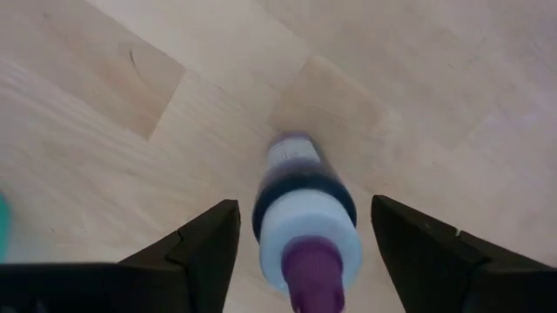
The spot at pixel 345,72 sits 16.0 centimeters from the camera.
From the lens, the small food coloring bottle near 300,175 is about 10.3 centimeters away.
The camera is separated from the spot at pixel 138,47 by 15.3 centimeters.
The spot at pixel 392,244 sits 9.0 centimeters from the camera.
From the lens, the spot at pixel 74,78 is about 15.5 centimeters away.
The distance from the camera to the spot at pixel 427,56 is 15.9 centimeters.
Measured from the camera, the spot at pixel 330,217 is 8.6 centimeters away.
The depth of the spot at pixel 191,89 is 16.0 centimeters.
